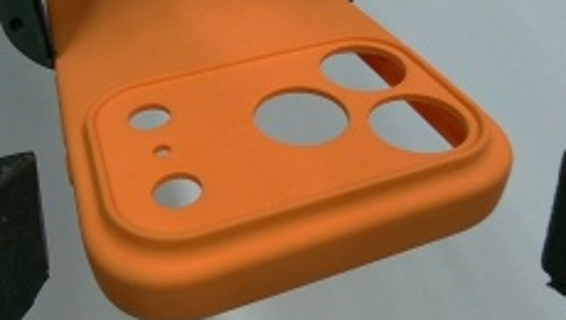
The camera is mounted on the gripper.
How far from the camera would you say the spot at (57, 60) is? Tell me briefly.
Somewhere near 9.7 cm.
How far would I have to move to get from the spot at (330, 161) to the spot at (57, 60) in a straight line? Answer in a sentence.
I get 5.7 cm.
How far does the spot at (545, 121) sit from the spot at (505, 217)? Tell me briefly.
~9.1 cm
Checking: how far is the spot at (542, 225) from the spot at (28, 1)? Tell me briefly.
Around 26.8 cm.
how far away is the spot at (542, 225) from the camera in this shot
Answer in a sentence.
The camera is 28.3 cm from the spot at (542, 225).
Find which of the spot at (330, 161) and the spot at (545, 121) lies farther from the camera. Answer in a sentence.
It's the spot at (545, 121).
